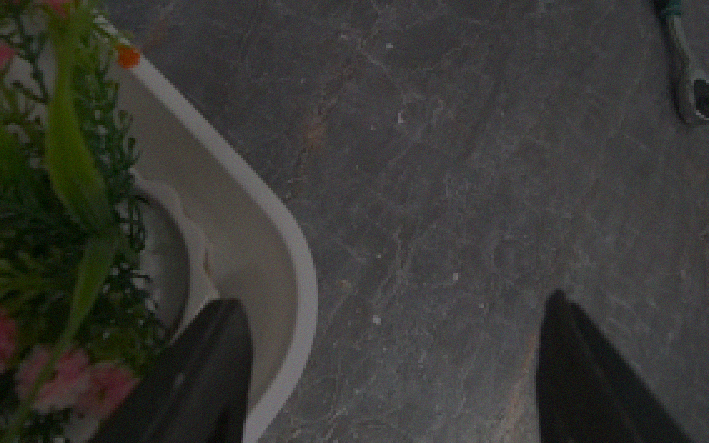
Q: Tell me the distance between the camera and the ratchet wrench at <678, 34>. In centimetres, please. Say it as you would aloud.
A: Thirty-eight centimetres
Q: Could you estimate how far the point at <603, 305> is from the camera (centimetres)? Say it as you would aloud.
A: Thirty-two centimetres
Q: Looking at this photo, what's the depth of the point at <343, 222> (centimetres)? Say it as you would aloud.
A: Twenty-nine centimetres
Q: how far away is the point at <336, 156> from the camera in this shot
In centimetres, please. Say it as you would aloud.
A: Twenty-nine centimetres
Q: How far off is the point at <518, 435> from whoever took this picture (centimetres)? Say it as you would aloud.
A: Twenty-eight centimetres
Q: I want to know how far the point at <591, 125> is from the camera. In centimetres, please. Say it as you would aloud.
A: Thirty-five centimetres
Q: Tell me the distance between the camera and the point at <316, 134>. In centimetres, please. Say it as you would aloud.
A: Twenty-nine centimetres
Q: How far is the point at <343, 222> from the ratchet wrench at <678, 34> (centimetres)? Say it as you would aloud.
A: Thirty-one centimetres
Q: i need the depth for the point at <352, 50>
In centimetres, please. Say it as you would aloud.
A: Thirty-one centimetres
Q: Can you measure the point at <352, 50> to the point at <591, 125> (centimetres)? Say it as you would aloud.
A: Eighteen centimetres
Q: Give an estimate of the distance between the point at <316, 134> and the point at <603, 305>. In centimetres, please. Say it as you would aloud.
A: Twenty centimetres
